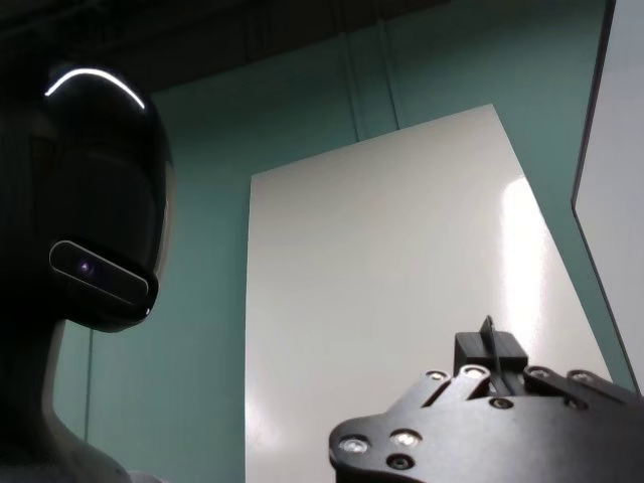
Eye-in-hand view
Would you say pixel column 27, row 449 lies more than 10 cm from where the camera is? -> Yes.
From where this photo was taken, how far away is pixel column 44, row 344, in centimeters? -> 37.4 cm.
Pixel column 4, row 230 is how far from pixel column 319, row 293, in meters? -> 1.334 m.
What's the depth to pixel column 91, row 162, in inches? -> 14.9 in.
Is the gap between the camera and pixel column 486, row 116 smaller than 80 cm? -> No.
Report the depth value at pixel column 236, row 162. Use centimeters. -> 217.0 cm.
